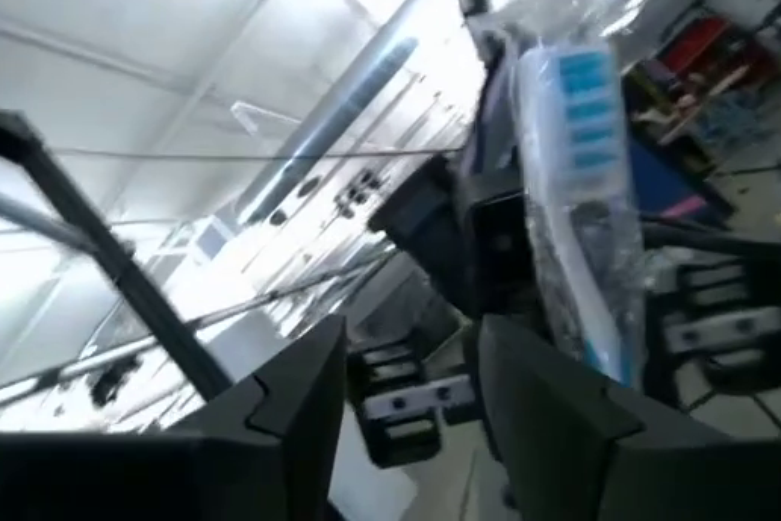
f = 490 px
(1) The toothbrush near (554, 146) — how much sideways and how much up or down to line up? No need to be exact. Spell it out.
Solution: thirty-two millimetres right and thirty-nine millimetres up
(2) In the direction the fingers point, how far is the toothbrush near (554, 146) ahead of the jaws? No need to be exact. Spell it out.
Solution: sixteen millimetres
